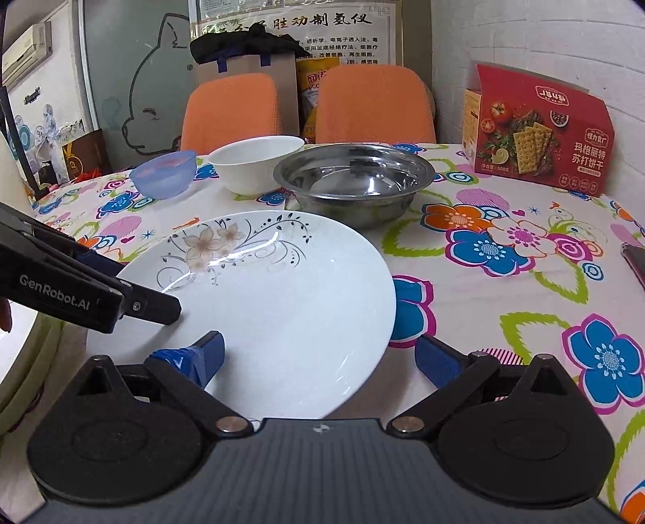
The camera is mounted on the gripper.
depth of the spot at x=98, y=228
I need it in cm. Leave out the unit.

31

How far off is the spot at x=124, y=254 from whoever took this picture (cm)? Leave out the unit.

25

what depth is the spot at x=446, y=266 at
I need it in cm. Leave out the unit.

21

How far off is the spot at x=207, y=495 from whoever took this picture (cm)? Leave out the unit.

3

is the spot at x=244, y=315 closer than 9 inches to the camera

yes

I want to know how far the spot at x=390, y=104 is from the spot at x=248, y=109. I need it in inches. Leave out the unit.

17

